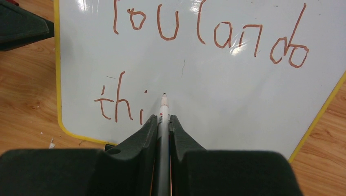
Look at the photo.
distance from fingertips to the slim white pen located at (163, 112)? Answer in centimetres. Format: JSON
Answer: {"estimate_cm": 0.6}
